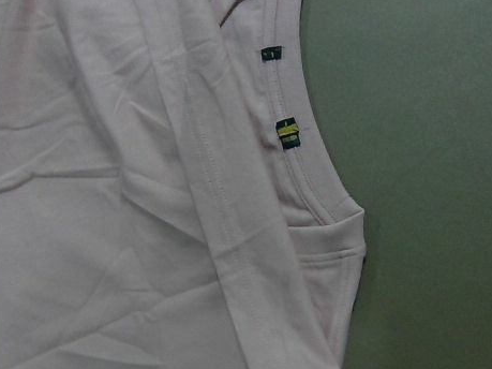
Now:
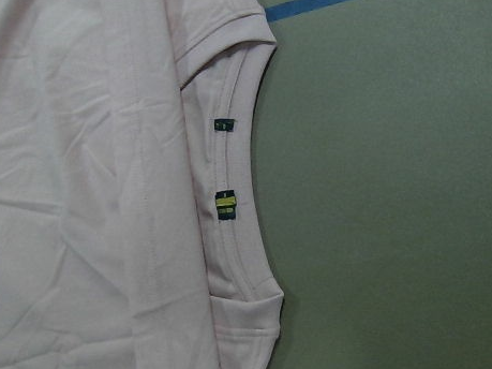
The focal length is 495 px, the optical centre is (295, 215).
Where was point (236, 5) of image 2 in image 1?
out of view
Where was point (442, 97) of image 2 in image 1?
[472, 4]
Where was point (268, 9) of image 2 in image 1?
out of view
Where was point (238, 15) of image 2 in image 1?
out of view
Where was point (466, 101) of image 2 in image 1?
out of view
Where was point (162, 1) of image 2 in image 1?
out of view
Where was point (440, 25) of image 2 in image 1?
out of view
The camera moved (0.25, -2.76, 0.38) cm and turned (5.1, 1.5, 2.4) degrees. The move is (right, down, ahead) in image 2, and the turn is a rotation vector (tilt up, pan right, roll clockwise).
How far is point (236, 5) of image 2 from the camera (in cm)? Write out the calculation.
In image 1: out of view, so can't triangulate
Estimated depth ≈ 31.0 cm
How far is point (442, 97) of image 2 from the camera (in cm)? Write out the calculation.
In image 1: (472, 4)
Lens distortion: small
With the camera's turn undone = (472, 4) rotated by (-5.1, -1.5, -2.4) degrees = (444, 49)
Parallax in y = 49 − 97 = -48 px
Pixels from centre = 49 − 215 = -166 px
Depth = (focal length × move down − pixels from centre × move ahead) / parallax = (495 × (-2.76) − (-166) × 0.38) / (-48) = (-1366.2 − (-63.08)) / (-48) = -1303.12 / (-48) = 27.1 cm
